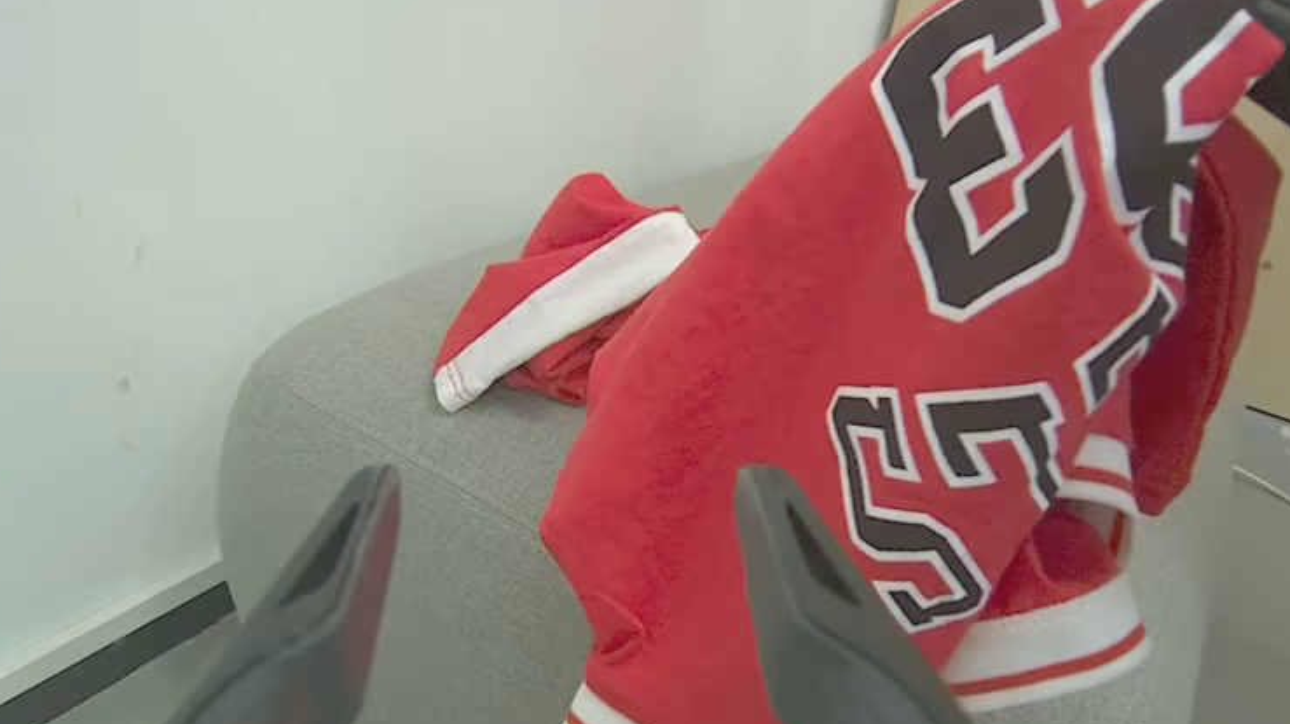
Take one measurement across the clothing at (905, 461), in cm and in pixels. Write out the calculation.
True size ≈ 16.1 cm
Endpoints: (681, 263), (1136, 666)
Size in the image = sqrt((1136 - 681)^2 + (666 - 263)^2) = 608 px
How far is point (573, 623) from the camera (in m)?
0.40
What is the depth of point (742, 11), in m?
1.06
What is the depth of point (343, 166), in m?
0.68
